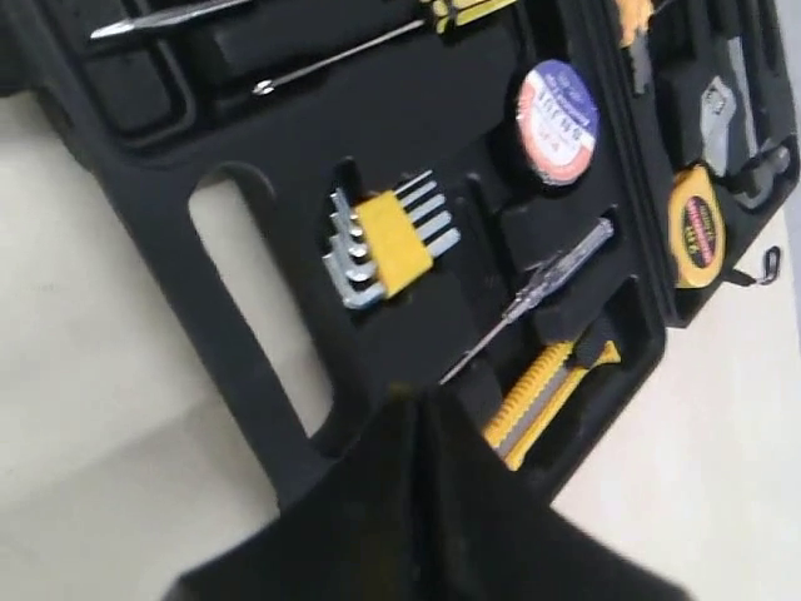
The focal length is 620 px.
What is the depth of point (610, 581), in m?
0.057
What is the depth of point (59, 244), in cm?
16.5
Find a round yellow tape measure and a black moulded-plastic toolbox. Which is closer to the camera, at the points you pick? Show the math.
Round yellow tape measure: pixel (696, 218), depth: about 34.6 cm
Black moulded-plastic toolbox: pixel (157, 113), depth: about 17.5 cm
Depths: 17.5 < 34.6
Closer to the camera: black moulded-plastic toolbox
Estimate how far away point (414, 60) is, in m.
0.216
